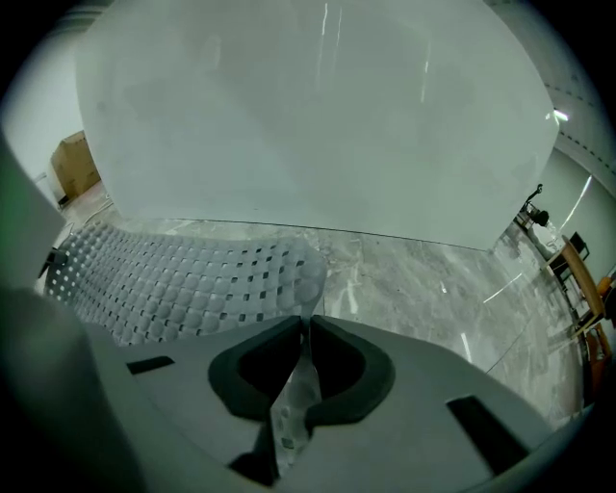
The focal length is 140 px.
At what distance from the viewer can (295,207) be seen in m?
0.272

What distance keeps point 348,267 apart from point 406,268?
124mm

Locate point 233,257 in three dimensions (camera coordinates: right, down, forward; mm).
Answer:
(-100, 20, 189)

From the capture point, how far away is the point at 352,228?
0.993 feet

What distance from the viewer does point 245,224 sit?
0.958ft

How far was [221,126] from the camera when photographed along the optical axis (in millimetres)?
166

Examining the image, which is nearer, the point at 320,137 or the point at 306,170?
the point at 320,137

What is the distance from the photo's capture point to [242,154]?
0.201 m

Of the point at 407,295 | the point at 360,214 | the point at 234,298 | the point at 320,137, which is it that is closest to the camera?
the point at 234,298

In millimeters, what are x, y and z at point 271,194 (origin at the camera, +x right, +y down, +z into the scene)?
(-62, -90, 253)

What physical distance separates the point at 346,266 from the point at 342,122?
0.733 feet

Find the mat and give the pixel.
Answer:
(184, 279)

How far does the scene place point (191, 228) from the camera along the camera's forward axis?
26.9 centimetres

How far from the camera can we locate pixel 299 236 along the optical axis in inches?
11.15

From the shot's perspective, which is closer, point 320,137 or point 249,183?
point 320,137

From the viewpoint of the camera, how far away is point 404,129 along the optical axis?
15.8 centimetres

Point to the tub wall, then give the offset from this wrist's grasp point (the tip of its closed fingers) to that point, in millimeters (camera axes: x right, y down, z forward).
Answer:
(319, 115), offset (25, -228, 53)

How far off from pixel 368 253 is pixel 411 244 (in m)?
0.134

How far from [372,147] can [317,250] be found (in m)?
0.193
